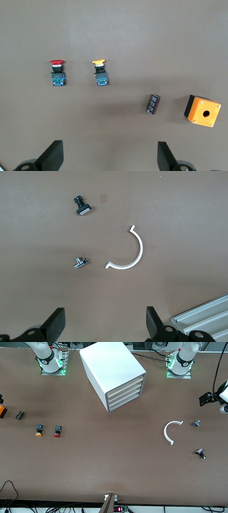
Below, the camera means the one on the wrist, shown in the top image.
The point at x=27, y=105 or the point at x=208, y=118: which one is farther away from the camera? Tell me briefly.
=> The point at x=27, y=105 is deeper.
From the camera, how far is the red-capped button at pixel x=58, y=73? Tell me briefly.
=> Somewhere near 50.0 cm.
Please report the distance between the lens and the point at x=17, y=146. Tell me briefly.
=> Around 58.3 cm.
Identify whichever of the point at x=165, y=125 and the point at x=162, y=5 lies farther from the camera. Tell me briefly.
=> It's the point at x=165, y=125.
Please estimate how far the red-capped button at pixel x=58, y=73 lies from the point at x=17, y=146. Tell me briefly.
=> Close to 31.6 cm.
